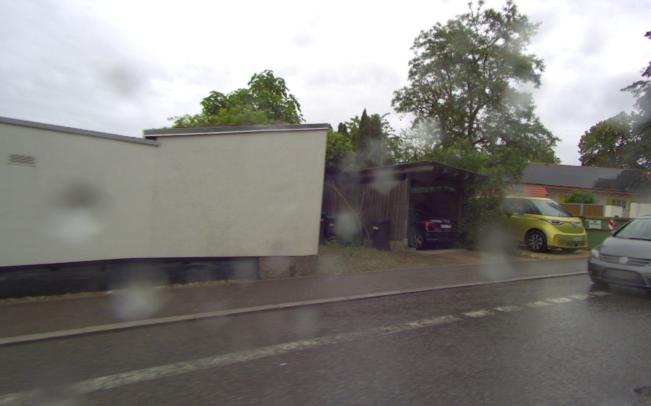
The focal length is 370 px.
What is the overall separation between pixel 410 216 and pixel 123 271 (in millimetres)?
7878

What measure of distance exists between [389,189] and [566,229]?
6.29 meters

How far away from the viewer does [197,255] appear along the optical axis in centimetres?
635

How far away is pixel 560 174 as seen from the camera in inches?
1419

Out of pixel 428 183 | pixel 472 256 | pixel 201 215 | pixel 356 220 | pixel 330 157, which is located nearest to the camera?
pixel 201 215

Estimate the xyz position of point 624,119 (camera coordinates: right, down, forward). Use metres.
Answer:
(40.73, -10.92, 49.83)

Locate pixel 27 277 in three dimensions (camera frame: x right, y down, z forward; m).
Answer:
(-4.11, 0.99, 5.22)

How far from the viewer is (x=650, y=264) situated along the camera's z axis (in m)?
7.07

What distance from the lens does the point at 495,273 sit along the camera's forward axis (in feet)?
26.6

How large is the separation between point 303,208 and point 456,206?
7571 mm

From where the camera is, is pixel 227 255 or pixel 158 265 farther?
pixel 227 255

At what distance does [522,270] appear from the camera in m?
8.64

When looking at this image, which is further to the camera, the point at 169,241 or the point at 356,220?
the point at 356,220

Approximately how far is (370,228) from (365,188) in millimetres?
1534

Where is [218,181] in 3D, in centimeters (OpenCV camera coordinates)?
(-186, -36, 655)

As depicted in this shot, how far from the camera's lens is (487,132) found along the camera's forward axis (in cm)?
2355

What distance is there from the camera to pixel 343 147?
42.5ft

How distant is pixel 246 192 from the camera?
22.3 ft

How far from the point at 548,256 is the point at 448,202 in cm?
371

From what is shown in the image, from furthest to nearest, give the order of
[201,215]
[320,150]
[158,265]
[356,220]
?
[356,220] > [320,150] > [201,215] > [158,265]

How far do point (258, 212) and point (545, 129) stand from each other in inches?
851

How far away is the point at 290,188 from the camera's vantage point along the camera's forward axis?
7229 mm
